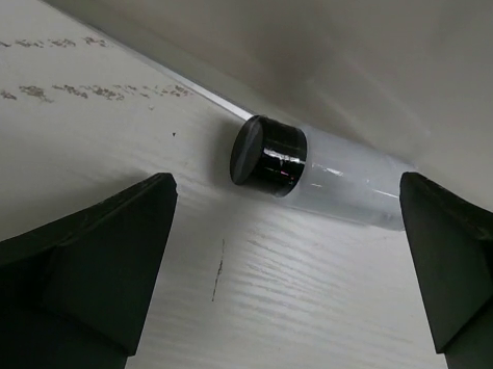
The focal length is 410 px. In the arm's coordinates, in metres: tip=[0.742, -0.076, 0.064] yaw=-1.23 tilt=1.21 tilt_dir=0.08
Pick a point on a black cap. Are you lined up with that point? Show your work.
Black cap: at (278, 156)
Where the gripper would land if it went straight down: (264, 185)
Offset right in the image ≈ 0.003 m
Offset up in the image ≈ 0.011 m
Image right, in the arm's axes = (cos(yaw), sin(yaw)) = (cos(-1.23), sin(-1.23)) = (0.334, -0.942)
Image up, in the arm's axes = (-sin(yaw), cos(yaw)) = (0.942, 0.334)
Move = offset right * image right + offset up * image up = 0.003 * (0.334, -0.942) + 0.011 * (0.942, 0.334) = (0.011, 0.001) m
Target = tip + move = (0.742, -0.076) + (0.011, 0.001) = (0.753, -0.075) m
Length of the move = sqrt(0.011^2 + 0.001^2) = 0.011 m
Lined up (within 0.02 m)? 0.011 < 0.02, so yes
